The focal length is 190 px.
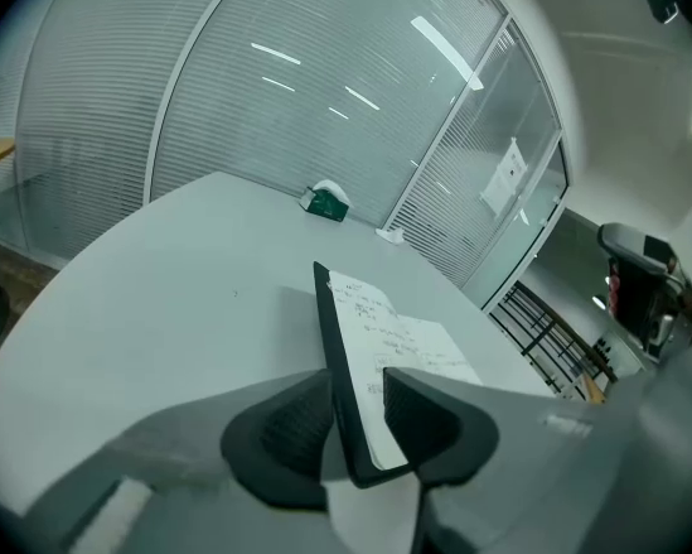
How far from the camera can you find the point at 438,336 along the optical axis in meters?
0.31

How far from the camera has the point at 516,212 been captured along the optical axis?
1126mm

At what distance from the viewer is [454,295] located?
61.2cm

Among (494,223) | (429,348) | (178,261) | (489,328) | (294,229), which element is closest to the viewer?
(178,261)

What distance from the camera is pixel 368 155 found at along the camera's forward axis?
0.71m

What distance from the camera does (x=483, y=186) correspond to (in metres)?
0.94

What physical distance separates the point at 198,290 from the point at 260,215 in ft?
0.96

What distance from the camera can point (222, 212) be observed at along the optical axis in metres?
0.35

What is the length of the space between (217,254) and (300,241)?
0.19m

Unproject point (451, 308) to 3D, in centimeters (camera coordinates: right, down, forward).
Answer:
(30.0, 9.1, 49.6)

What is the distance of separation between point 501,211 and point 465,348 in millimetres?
1299

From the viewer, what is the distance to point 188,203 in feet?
1.00

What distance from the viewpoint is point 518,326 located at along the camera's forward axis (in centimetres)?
185.0

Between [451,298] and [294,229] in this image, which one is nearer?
[294,229]

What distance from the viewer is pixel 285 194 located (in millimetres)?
694

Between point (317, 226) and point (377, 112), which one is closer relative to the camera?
point (317, 226)

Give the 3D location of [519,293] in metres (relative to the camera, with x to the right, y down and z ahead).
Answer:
(2.281, 0.228, 1.973)

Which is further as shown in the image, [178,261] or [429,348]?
[429,348]

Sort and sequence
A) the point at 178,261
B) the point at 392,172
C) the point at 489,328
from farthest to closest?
the point at 392,172
the point at 489,328
the point at 178,261

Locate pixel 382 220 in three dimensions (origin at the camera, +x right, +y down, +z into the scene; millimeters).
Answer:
(184, -286, 924)

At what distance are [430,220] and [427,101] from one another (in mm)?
601

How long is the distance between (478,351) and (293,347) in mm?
402

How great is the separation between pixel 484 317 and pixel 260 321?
721 mm
